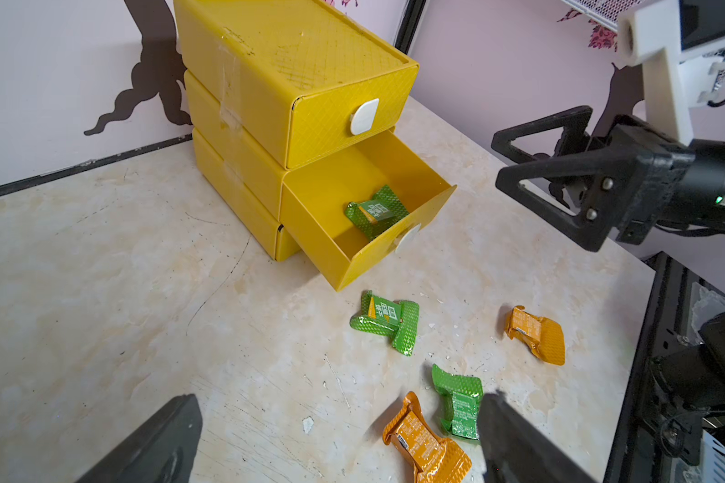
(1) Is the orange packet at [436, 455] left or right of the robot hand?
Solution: Right
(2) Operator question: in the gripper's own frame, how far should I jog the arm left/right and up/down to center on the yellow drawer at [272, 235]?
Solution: Left by 7.2 centimeters, down by 7.5 centimeters
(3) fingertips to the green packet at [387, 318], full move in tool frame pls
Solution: Right by 7.0 centimeters, down by 16.5 centimeters, forward by 23.5 centimeters
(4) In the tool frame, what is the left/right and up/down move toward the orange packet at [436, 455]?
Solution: Right by 10.4 centimeters, down by 22.9 centimeters
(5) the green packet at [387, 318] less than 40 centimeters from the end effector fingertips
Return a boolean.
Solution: True
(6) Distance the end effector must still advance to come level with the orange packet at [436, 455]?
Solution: 11.9 centimeters
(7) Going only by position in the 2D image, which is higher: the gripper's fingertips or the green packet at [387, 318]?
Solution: The green packet at [387, 318]
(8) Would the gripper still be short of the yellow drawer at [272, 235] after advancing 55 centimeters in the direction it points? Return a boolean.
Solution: False
